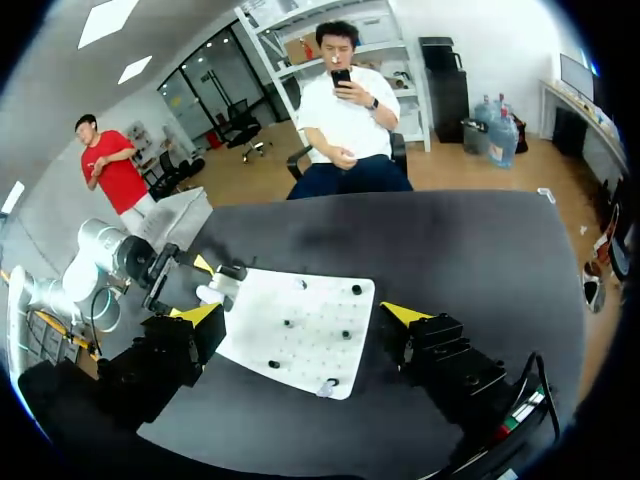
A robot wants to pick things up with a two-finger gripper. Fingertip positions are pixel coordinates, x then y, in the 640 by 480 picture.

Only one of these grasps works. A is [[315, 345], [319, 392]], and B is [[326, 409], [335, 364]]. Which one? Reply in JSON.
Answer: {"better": "B", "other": "finger_hits_object"}

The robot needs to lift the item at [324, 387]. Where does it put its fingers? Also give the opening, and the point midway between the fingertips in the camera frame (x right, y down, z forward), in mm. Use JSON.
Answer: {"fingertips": [[313, 386], [346, 386]], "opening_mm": 38, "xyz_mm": [24, 170, 189]}

